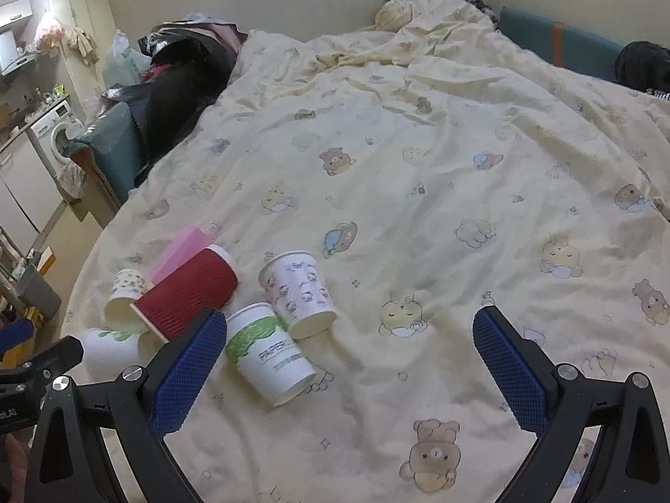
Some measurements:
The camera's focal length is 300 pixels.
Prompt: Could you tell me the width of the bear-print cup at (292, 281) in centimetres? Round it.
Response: 6 centimeters.

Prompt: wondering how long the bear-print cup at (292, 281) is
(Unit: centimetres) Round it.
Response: 9 centimeters.

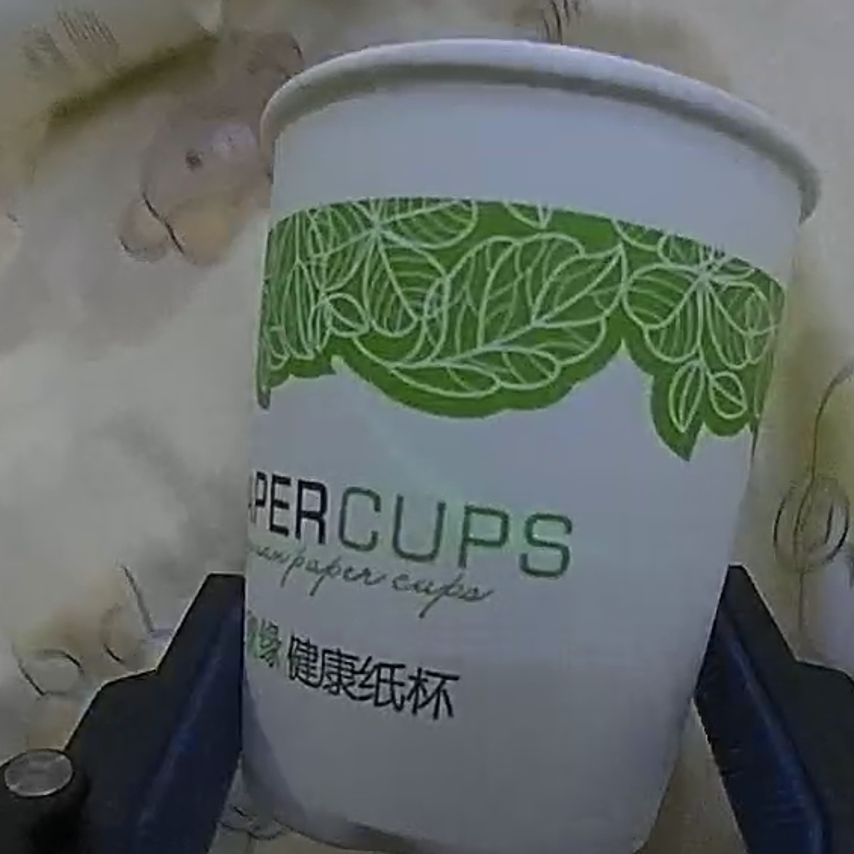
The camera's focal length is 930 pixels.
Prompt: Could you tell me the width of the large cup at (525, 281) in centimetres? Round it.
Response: 5 centimeters.

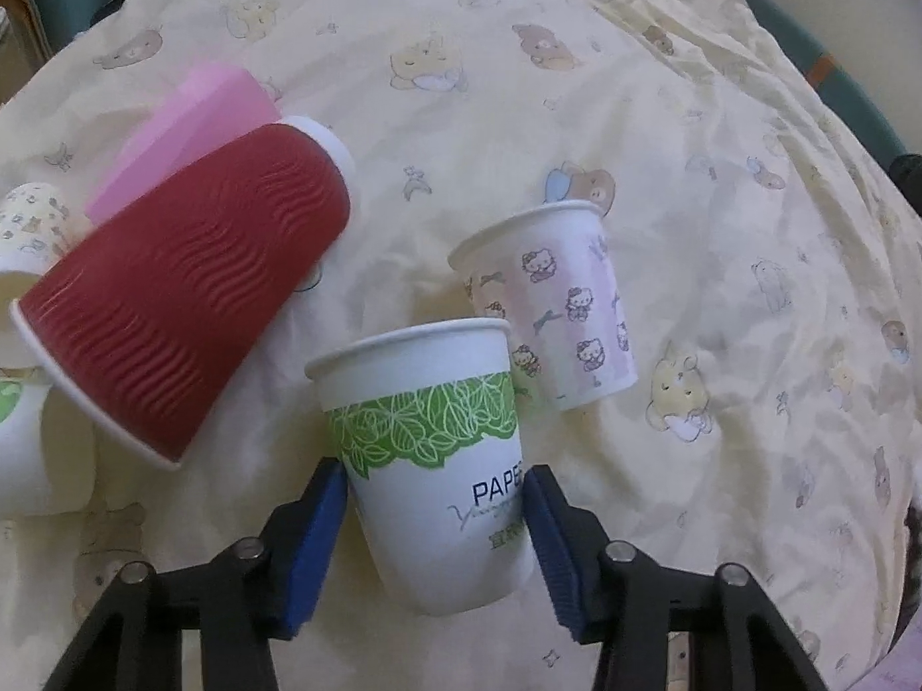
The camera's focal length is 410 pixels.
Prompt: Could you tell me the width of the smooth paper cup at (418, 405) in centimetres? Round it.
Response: 5 centimeters.

